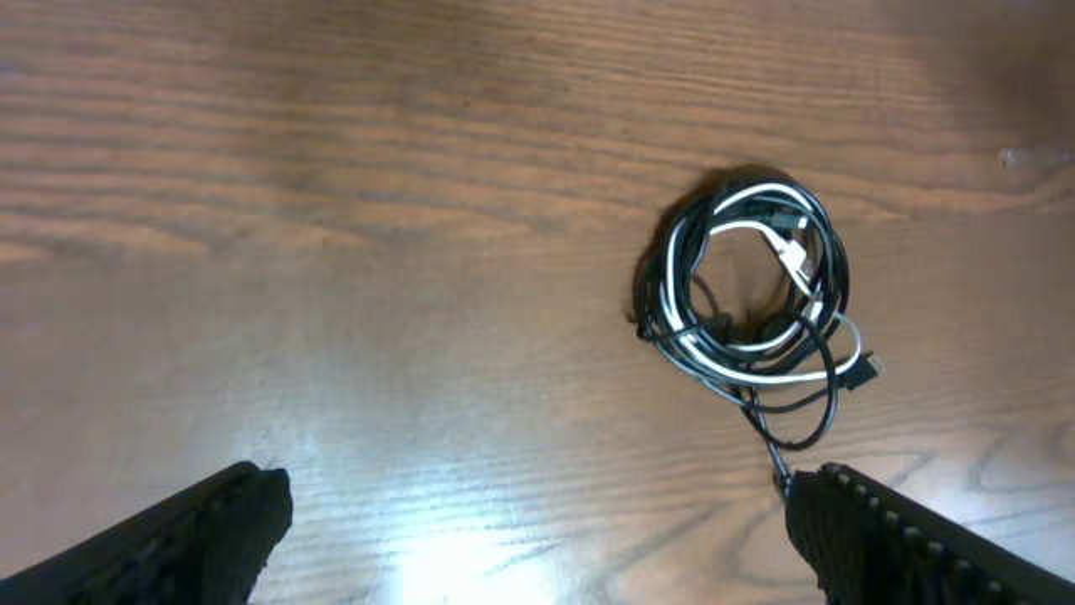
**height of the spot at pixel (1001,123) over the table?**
0.0 cm

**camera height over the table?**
29.4 cm

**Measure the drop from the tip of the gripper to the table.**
20.5 cm

